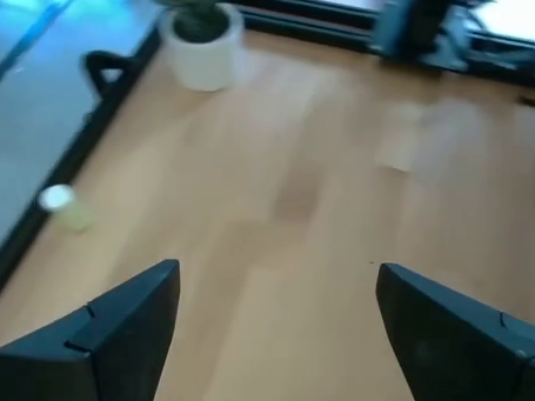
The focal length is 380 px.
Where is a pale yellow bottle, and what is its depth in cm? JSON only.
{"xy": [58, 201], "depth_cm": 38.2}
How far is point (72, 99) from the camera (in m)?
1.673
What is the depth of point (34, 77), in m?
1.765
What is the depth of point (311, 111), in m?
0.511
